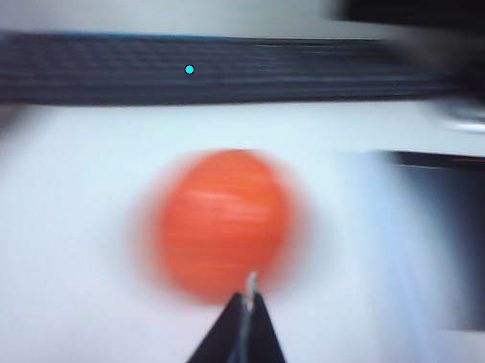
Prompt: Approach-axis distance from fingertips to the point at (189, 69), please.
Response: 0.312 meters

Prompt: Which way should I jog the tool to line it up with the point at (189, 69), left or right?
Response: left

